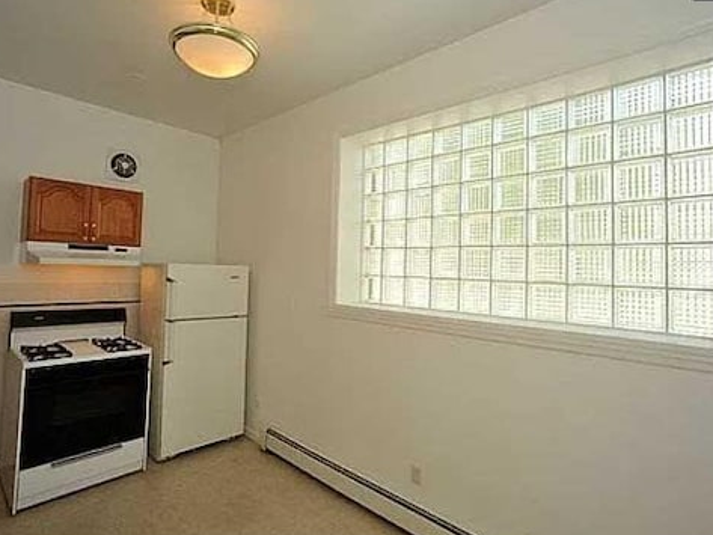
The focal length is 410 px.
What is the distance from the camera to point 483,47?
1861 mm

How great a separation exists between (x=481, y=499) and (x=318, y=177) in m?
1.98

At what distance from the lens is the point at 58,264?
8.56 ft

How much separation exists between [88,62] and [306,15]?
1386mm

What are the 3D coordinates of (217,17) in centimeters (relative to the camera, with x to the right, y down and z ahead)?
(-61, -109, 169)

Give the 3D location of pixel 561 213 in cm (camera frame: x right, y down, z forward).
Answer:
(90, -24, 182)

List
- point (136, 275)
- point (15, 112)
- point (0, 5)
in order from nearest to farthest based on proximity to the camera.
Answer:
point (0, 5) < point (15, 112) < point (136, 275)

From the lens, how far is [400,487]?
2.17m

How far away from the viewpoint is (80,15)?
1749 mm

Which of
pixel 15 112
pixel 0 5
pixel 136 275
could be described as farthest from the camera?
pixel 136 275

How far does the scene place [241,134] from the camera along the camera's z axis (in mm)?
3328

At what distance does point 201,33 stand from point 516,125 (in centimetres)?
148

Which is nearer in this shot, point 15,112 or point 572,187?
point 572,187

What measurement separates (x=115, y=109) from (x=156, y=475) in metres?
2.55

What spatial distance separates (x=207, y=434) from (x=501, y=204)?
8.15 feet

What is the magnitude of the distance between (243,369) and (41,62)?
2343 millimetres

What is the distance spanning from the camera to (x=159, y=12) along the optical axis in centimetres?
171

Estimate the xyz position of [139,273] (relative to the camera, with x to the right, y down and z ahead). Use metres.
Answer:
(-1.69, 0.04, 3.08)

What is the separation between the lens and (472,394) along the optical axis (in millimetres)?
1918

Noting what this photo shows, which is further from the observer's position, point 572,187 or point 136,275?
point 136,275

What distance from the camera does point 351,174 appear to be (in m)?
2.58

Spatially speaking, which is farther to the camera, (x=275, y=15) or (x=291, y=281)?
(x=291, y=281)

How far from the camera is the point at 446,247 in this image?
7.44 ft
